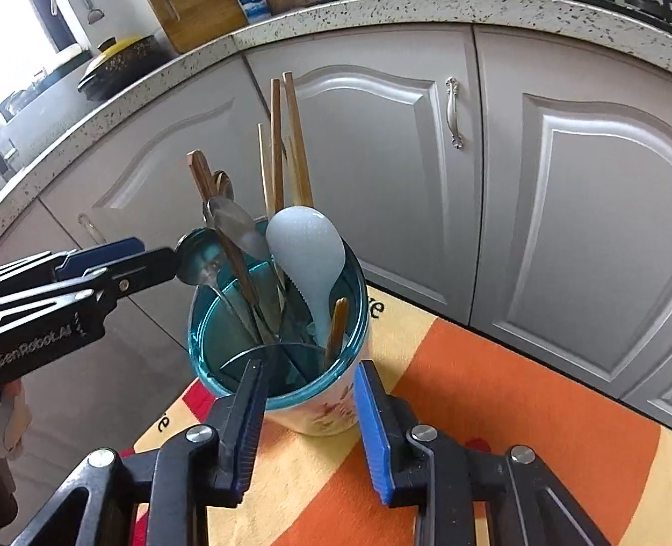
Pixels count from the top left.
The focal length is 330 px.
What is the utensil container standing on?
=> A colorful patterned cloth
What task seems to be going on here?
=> Handling utensils in a container
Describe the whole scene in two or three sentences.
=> A container with a teal interior, filled with spoons, chopsticks and other utensils, stands on a colorful orange, yellow and red cloth. Black gripper jaws reach in from the bottom, and another black gripper tool comes in from the left. Behind are light grey cabinets under a speckled countertop.
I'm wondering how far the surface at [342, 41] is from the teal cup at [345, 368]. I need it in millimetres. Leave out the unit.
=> 465
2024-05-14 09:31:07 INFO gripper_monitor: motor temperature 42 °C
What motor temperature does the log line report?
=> 42 °C
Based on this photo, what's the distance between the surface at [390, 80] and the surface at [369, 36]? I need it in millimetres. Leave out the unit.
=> 75
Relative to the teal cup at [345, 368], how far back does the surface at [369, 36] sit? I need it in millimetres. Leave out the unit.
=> 208
